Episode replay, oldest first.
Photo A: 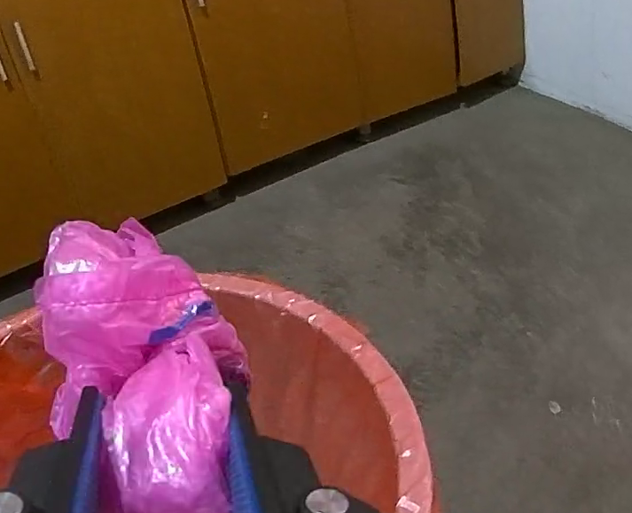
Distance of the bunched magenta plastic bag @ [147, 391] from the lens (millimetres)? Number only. 106
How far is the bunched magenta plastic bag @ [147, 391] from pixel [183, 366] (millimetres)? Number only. 10
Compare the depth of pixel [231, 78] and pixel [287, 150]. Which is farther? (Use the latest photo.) pixel [287, 150]
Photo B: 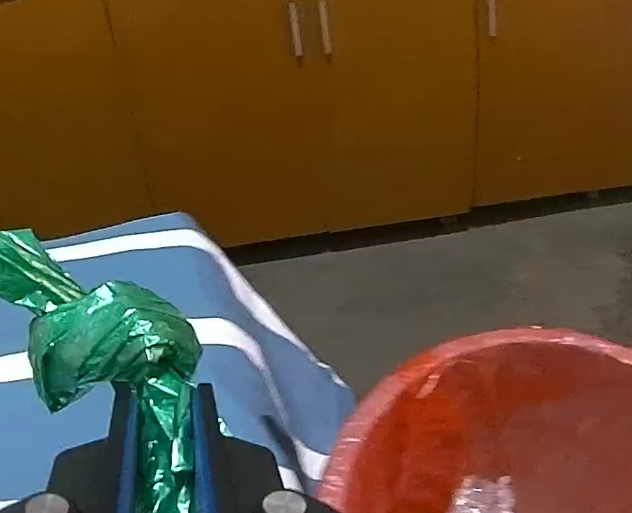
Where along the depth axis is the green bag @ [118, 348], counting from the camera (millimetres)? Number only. 112
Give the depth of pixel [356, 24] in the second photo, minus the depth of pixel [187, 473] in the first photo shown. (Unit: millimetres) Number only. 926
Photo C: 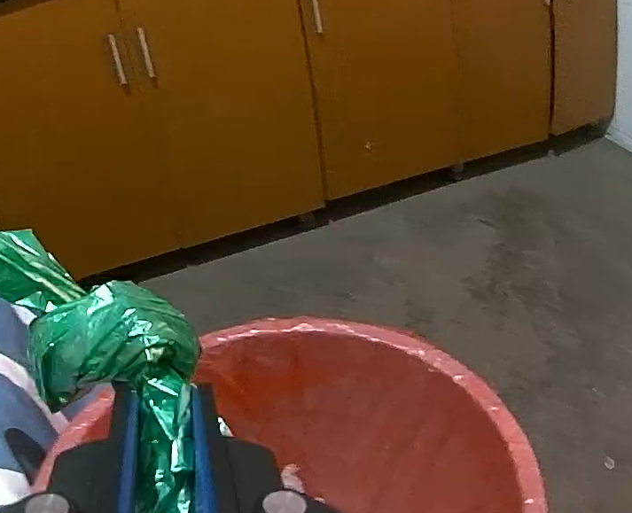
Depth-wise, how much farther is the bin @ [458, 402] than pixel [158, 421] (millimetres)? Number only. 213
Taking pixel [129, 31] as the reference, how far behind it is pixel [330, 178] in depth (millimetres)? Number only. 367
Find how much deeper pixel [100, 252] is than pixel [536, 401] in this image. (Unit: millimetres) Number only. 274
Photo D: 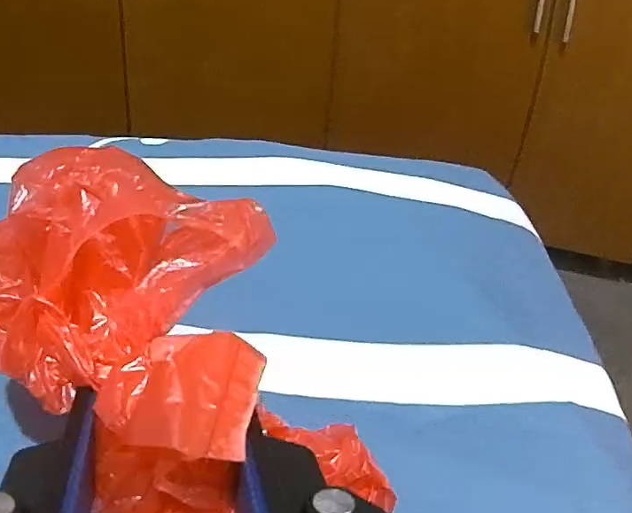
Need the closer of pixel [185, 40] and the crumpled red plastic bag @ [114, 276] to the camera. crumpled red plastic bag @ [114, 276]
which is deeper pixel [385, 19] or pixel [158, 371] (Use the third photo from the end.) pixel [385, 19]
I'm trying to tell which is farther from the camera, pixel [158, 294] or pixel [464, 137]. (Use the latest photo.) pixel [464, 137]
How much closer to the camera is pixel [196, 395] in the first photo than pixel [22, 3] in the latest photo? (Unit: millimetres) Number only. 734
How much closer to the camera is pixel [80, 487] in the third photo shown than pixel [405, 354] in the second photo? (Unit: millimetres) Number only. 965
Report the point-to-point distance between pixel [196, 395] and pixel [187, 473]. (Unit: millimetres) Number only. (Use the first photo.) 18
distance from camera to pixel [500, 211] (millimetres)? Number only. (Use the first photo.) 1204
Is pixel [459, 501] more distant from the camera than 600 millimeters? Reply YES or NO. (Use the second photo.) NO
